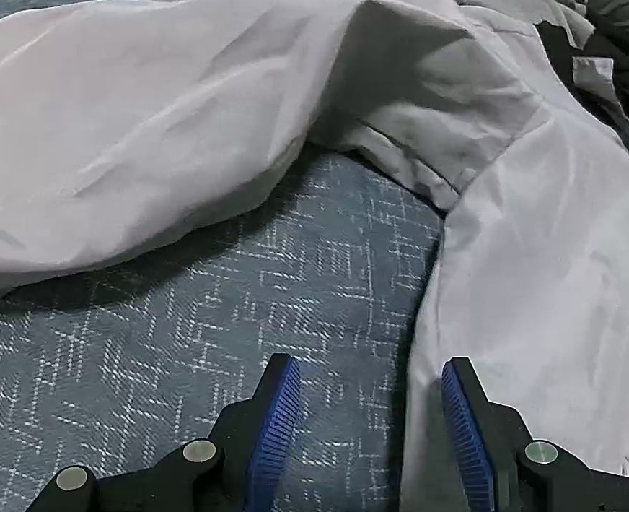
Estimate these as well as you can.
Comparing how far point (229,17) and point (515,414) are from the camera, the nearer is point (515,414).
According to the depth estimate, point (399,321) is 16cm from the camera.
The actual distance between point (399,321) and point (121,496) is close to 11cm.
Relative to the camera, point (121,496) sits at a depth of 7cm.
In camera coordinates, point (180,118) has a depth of 14cm.
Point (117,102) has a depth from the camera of 14cm.
